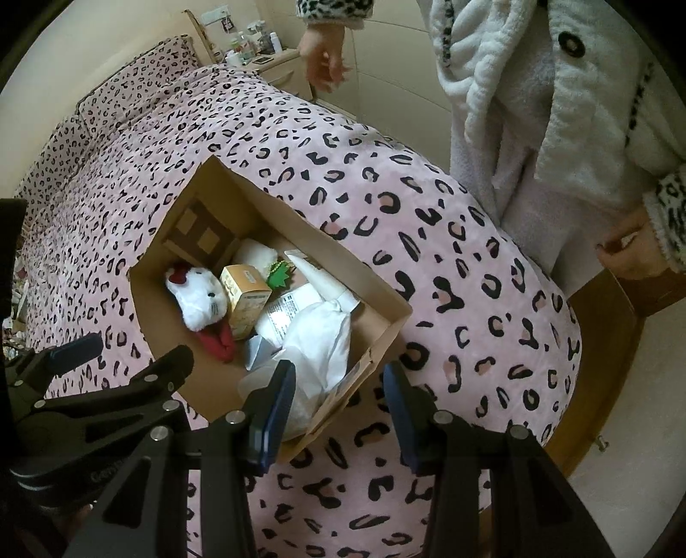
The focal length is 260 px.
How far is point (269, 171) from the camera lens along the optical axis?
1.406 feet

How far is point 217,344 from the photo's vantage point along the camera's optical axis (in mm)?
251

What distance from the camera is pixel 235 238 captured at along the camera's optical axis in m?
0.315

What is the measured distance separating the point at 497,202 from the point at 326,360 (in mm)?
346

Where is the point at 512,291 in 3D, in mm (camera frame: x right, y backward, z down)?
(250, -319, -7)

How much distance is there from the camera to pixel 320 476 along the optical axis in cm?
27.6

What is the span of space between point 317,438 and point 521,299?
1.111 ft

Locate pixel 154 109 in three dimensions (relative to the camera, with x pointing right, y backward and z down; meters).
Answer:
(-0.827, -0.731, -0.838)

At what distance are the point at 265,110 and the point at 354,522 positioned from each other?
33.54 inches

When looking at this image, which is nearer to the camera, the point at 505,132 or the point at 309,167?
the point at 505,132

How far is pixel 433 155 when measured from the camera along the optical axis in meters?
0.997

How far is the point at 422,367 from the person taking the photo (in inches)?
11.91

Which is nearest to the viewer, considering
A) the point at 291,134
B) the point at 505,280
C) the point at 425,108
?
the point at 505,280

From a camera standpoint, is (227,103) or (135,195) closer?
(135,195)

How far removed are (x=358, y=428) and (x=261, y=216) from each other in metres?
0.300

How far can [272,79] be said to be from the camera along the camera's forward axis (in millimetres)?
1049

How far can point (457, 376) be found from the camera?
29.4 cm

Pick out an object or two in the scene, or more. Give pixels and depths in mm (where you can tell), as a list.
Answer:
- open cardboard box (377,343)
- pink leopard-print blanket (449,266): 331 mm
- white fleece robe (536,107)
- small yellow carton (244,292): 262 mm
- white bag (317,343): 245 mm
- white plush toy (200,296): 239 mm
